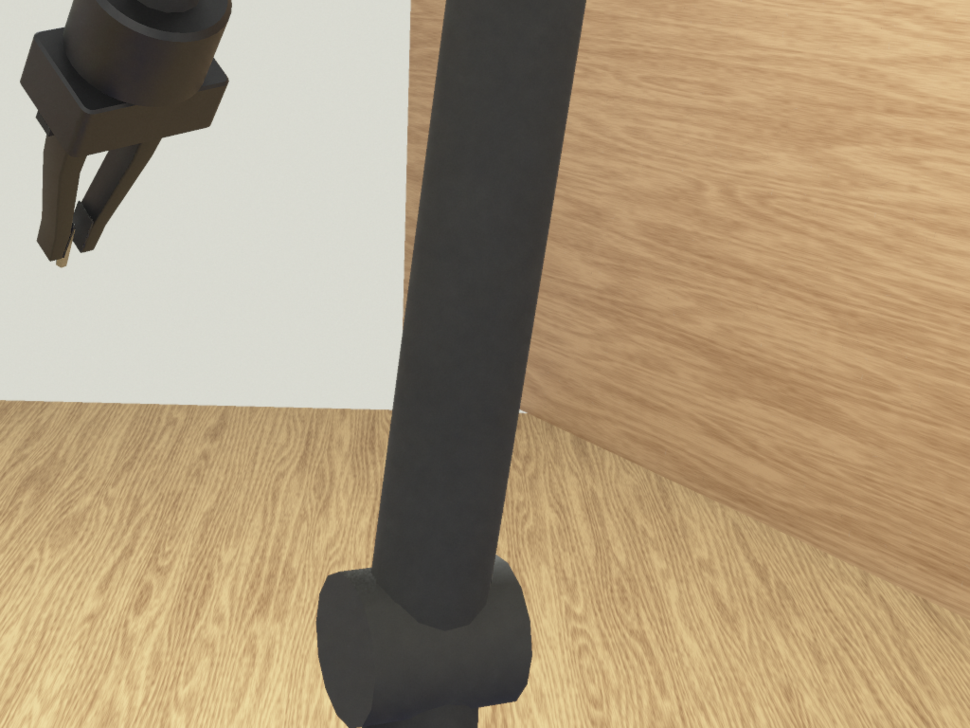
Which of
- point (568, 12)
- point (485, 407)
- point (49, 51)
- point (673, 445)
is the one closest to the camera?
point (568, 12)

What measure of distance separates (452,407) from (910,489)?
3.456m

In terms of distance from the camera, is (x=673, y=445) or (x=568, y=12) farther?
(x=673, y=445)

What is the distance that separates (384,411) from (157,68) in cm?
431.4

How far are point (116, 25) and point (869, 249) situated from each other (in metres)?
3.220

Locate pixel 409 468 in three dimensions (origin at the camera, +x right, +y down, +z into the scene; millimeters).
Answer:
(-24, 33, 611)

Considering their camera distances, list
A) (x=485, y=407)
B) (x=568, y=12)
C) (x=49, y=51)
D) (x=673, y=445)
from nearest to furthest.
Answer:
(x=568, y=12)
(x=485, y=407)
(x=49, y=51)
(x=673, y=445)

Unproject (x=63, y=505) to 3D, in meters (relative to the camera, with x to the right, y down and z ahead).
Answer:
(-0.952, 0.320, 4.326)

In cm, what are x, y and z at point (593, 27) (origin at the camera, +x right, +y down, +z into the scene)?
(27.3, -84.6, 481.8)

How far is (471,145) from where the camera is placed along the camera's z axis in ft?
1.840

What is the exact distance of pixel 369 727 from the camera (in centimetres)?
65.3

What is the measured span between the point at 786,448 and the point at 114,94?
3.460 meters

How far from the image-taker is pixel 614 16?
4732 mm

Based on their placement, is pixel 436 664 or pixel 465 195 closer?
pixel 465 195

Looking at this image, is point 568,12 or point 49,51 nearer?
point 568,12

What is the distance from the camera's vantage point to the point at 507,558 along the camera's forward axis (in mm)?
4075

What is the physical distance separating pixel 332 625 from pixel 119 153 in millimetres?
454

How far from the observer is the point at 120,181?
1.038 m

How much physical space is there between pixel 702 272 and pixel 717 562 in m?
0.756

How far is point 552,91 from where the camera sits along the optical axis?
557 mm

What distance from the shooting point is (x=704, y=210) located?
4.472 metres

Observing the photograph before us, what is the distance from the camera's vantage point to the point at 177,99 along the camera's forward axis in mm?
952

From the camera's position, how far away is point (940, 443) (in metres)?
3.840
